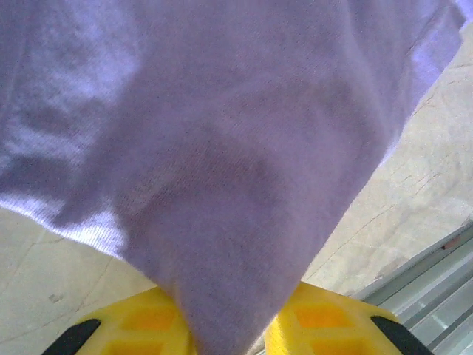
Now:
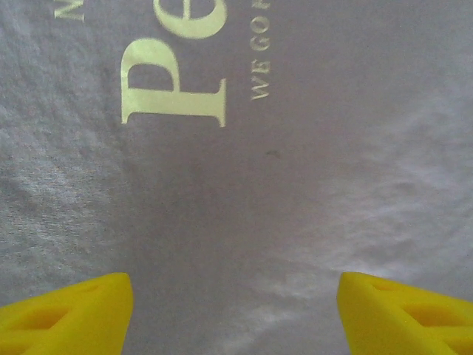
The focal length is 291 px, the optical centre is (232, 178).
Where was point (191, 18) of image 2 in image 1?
out of view
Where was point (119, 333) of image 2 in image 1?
on the gripper
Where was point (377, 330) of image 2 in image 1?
on the gripper
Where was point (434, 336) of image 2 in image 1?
on the gripper
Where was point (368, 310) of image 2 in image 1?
on the gripper
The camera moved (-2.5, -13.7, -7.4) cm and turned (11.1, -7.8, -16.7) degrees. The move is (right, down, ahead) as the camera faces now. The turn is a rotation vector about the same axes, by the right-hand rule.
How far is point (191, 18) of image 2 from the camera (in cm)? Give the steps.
Same point in image 1: out of view, so can't triangulate
Depth by eye ≈ 12.7 cm
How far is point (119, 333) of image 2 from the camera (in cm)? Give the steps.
Same point in image 1: it moves with the camera, so can't triangulate
Depth by eye ≈ 8.5 cm
